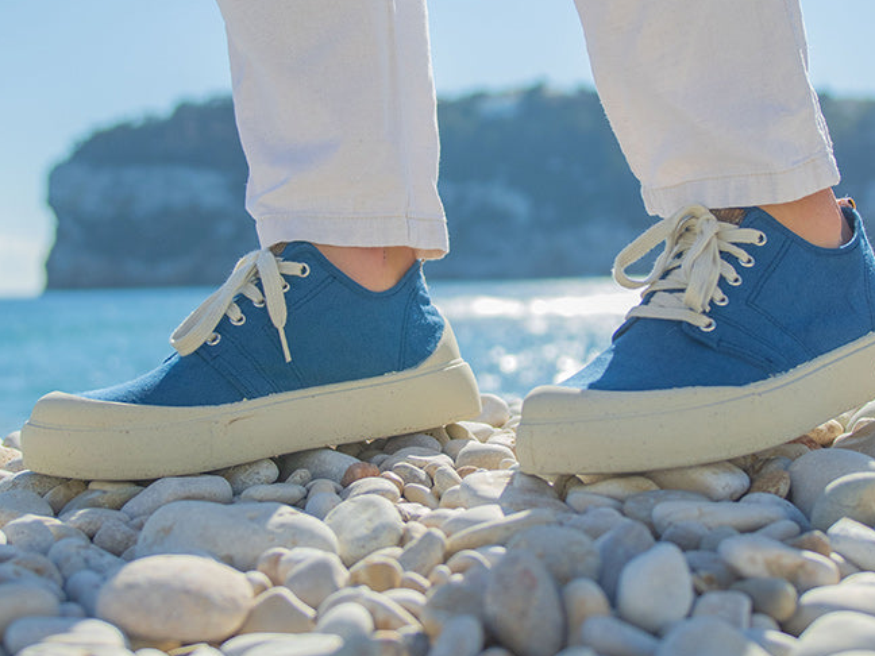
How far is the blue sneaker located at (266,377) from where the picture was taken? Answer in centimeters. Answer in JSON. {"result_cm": 86.6}
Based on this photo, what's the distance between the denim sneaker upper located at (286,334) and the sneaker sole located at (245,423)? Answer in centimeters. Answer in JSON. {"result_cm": 6.0}
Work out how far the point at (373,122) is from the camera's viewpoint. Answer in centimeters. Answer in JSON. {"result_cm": 87.2}
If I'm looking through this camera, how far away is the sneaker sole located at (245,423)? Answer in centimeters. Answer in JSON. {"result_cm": 85.7}
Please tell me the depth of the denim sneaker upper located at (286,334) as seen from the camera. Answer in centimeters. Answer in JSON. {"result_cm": 86.7}
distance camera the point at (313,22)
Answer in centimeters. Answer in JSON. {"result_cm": 87.8}
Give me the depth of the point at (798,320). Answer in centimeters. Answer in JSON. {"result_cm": 79.0}
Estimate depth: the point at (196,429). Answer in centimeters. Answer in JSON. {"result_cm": 84.5}
